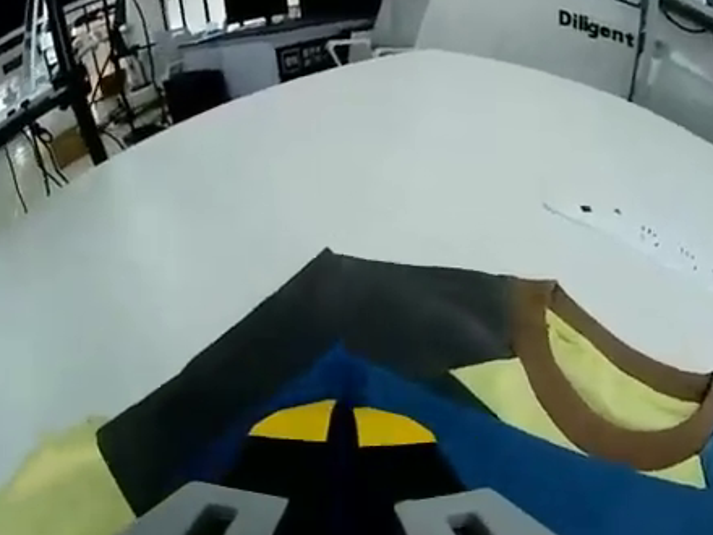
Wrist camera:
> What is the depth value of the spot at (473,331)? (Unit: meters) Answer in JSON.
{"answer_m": 0.150}
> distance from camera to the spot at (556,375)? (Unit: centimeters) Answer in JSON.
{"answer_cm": 12.7}
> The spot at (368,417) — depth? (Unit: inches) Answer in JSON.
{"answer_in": 4.0}
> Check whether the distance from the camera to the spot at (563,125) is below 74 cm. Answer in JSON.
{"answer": true}
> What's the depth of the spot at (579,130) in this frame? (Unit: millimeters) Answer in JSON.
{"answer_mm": 365}
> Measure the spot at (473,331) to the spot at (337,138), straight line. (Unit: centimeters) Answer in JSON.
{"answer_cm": 28.6}
